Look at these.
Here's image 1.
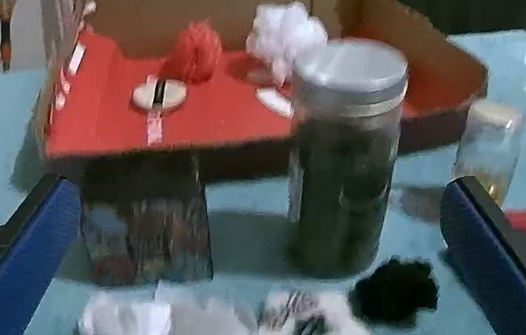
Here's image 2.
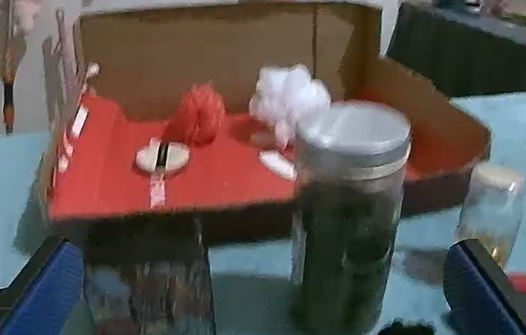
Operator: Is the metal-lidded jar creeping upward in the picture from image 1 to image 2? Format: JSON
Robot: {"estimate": "no"}
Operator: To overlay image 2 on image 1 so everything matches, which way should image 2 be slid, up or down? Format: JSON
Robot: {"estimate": "up"}
